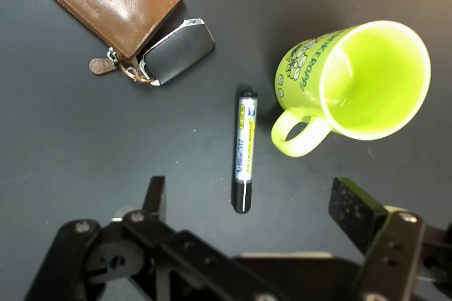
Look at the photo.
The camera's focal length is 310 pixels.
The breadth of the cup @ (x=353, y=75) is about 3 in.
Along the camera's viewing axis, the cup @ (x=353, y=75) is 12 in out.
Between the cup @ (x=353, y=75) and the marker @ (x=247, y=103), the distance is 4 in.
